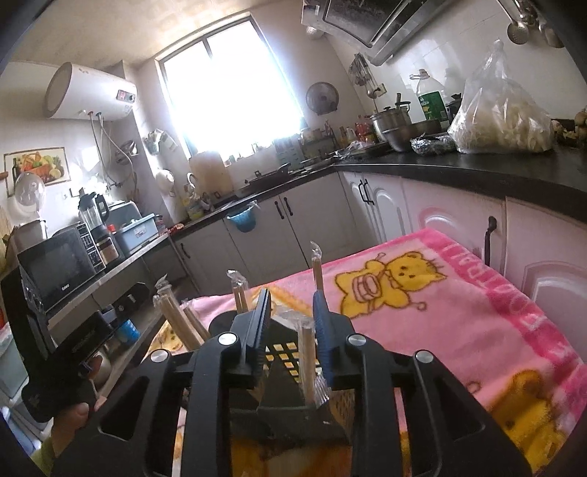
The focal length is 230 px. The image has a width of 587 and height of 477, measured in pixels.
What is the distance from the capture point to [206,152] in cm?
184.1

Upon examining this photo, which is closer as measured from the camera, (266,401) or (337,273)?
(266,401)

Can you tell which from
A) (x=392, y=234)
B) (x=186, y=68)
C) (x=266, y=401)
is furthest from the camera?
(x=186, y=68)

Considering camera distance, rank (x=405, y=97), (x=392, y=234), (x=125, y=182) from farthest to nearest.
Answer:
(x=125, y=182) → (x=405, y=97) → (x=392, y=234)

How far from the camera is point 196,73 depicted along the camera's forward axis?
1681 millimetres

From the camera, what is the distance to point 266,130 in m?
1.856

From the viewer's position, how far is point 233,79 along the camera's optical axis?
1.709 metres

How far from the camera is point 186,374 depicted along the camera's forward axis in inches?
2.39

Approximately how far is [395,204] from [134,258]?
4.294ft

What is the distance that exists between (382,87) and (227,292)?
1.925 metres

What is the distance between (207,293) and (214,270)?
22.7 centimetres

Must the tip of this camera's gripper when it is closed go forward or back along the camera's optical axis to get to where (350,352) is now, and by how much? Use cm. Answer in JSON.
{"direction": "back", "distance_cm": 5.8}

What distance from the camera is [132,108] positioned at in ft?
4.582

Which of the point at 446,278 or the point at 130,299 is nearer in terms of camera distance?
the point at 130,299

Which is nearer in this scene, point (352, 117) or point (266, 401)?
point (266, 401)

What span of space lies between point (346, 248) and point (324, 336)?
153.3 centimetres

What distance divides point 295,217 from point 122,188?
4.905ft

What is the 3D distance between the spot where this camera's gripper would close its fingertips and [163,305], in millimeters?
175

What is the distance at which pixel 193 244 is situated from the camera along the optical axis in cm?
151.7

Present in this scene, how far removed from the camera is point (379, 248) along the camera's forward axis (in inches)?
21.06

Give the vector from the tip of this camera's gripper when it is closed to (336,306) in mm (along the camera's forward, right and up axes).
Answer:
(271, 81, -85)

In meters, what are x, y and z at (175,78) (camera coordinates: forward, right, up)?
(1.683, -1.235, 1.726)

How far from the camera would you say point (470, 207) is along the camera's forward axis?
0.331 meters

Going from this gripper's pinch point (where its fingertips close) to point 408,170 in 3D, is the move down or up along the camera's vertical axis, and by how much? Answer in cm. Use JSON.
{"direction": "up", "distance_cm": 21.7}

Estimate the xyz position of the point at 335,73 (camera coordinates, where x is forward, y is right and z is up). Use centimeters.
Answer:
(160.3, 38.9, 151.8)

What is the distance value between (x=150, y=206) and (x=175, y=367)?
79.26 inches

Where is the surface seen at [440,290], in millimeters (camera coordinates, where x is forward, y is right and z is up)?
(310, 248, -81)
